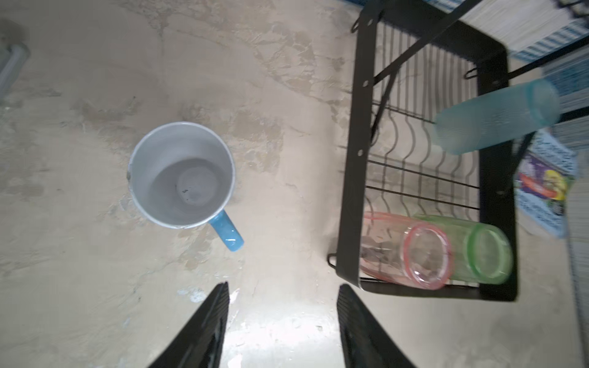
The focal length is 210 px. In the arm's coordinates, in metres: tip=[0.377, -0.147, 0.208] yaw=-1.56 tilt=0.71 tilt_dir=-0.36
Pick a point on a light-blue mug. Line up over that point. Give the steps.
Light-blue mug: at (181, 171)
Going straight down, the gripper lands at: (242, 246)
Offset right in the image ≈ -0.081 m
Offset up in the image ≈ 0.091 m
Image right, in the arm's axes = (cos(yaw), sin(yaw)) = (cos(-1.56), sin(-1.56)) = (0.011, -1.000)
Image up, in the arm's axes = (-sin(yaw), cos(yaw)) = (1.000, 0.011)
Move = offset right × image right + offset up × image up = -0.081 × (0.011, -1.000) + 0.091 × (1.000, 0.011) = (0.090, 0.082) m
Target = tip + move = (0.377, -0.147) + (0.090, 0.082) = (0.467, -0.065) m
Distance to move = √(0.090² + 0.082²) = 0.122 m
Lined up before the move (within 0.02 m)? 0.122 ≥ 0.02, so no
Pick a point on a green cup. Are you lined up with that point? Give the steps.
Green cup: at (479, 243)
Going straight down, the gripper lands at: (242, 246)
Offset right in the image ≈ 0.255 m
Offset up in the image ≈ 0.005 m
Image right, in the arm's axes = (cos(yaw), sin(yaw)) = (cos(-1.56), sin(-1.56)) = (0.011, -1.000)
Image up, in the arm's axes = (-sin(yaw), cos(yaw)) = (1.000, 0.011)
Move = offset right × image right + offset up × image up = 0.255 × (0.011, -1.000) + 0.005 × (1.000, 0.011) = (0.008, -0.255) m
Target = tip + move = (0.377, -0.147) + (0.008, -0.255) = (0.385, -0.402) m
Distance to move = √(0.008² + (-0.255)²) = 0.255 m
Lined up (within 0.02 m)? 0.255 ≥ 0.02, so no
